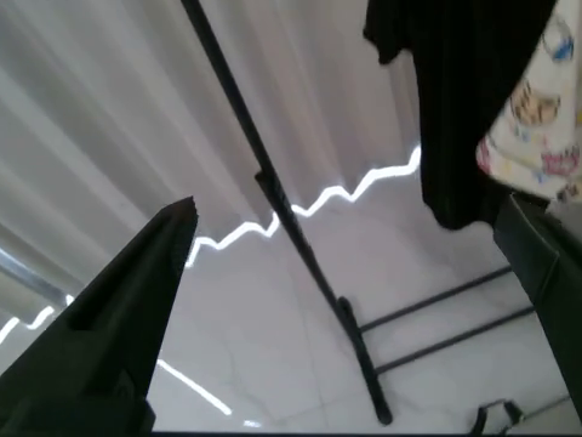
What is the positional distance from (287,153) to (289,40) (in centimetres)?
35.4

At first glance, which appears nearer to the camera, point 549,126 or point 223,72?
point 549,126

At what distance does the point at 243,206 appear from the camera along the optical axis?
1.356 m

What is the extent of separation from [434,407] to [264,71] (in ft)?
3.282

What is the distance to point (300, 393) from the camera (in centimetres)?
113.1

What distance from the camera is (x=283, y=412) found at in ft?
3.654

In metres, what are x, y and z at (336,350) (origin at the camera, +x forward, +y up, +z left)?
(1.176, -0.400, -0.141)

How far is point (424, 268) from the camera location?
4.101 ft

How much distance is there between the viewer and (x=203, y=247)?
4.883 feet

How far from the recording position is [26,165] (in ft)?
3.605

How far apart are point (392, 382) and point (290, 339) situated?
341 mm

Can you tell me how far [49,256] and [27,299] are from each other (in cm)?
32.0

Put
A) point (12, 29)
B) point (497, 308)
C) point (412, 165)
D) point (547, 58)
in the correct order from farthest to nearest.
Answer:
1. point (412, 165)
2. point (497, 308)
3. point (12, 29)
4. point (547, 58)

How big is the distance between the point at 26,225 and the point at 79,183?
0.795 feet

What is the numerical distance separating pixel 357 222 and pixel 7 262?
1217mm

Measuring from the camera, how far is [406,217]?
4.536 ft

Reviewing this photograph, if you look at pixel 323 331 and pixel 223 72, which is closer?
pixel 223 72

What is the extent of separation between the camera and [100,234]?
1.310 meters

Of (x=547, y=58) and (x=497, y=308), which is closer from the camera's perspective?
(x=547, y=58)

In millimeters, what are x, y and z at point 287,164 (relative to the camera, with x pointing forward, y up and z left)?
(1292, 175, 6)

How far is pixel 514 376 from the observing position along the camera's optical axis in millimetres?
980

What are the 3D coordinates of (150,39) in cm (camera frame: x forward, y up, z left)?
(94.6, 42.3, 32.9)

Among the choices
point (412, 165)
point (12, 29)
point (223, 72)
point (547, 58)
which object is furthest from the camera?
point (412, 165)
